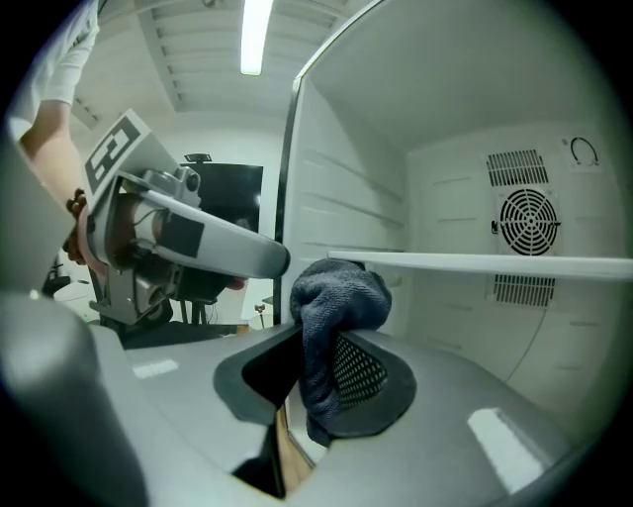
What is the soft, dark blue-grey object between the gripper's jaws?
A cloth

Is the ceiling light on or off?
The ceiling light is on.

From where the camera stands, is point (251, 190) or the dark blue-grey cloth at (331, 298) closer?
The dark blue-grey cloth at (331, 298) is the nearer one.

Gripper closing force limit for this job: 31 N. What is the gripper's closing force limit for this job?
The gripper's closing force limit is 31 N.

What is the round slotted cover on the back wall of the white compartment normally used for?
It lets air flow through while guarding the fan behind it.

